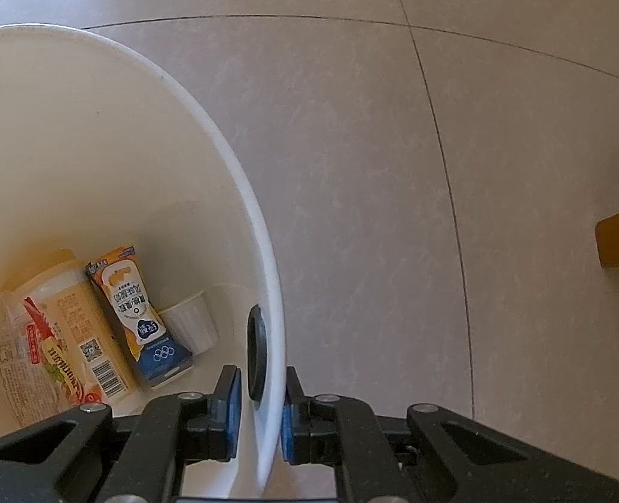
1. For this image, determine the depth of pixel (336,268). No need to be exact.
I'd estimate 391 millimeters.
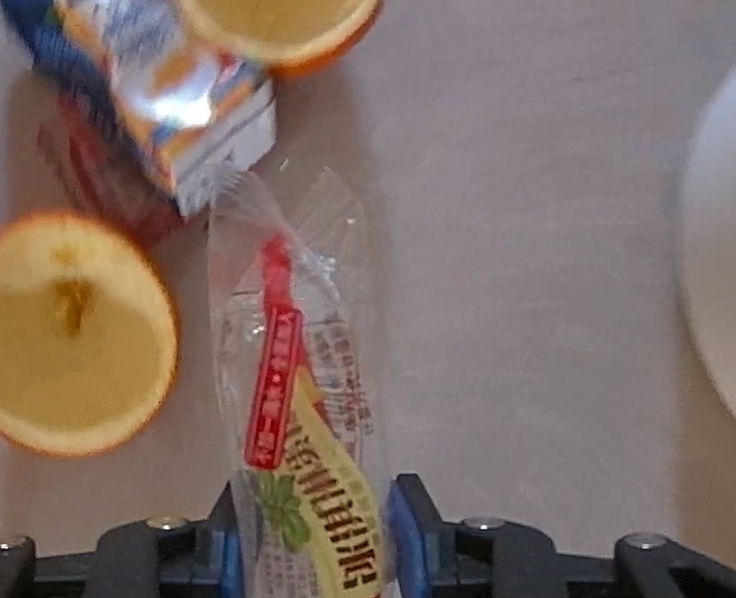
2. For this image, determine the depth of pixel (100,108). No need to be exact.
I'd estimate 240 millimeters.
